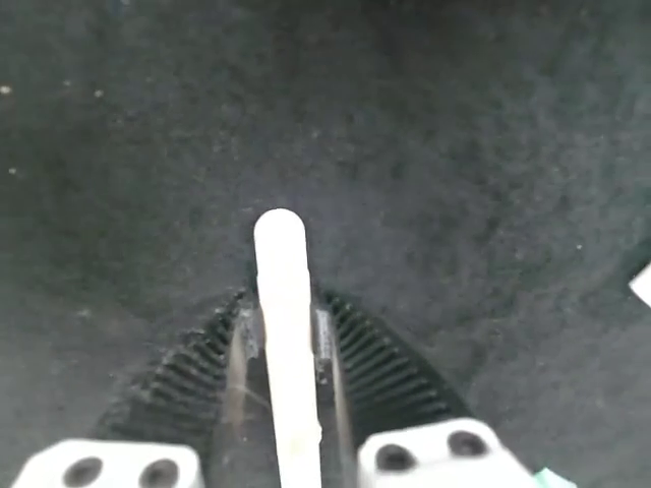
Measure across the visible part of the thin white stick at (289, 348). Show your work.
Actual size ≈ 1.3 cm
Edge pixels: (265, 350), (312, 347)
Size in the image = √((312 − 265)² + (350 − 347)²) = 47 px
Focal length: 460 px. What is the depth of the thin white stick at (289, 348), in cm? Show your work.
Depth = focal length × actual size / size in the image = 460 × 1.3 / 47 = 12.7 cm
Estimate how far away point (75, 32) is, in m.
0.094
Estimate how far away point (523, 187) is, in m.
0.110
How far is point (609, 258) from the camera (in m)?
0.117
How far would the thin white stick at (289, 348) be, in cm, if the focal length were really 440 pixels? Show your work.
Depth = focal length × actual size / size in the image = 440 × 1.3 / 47 = 12.2 cm
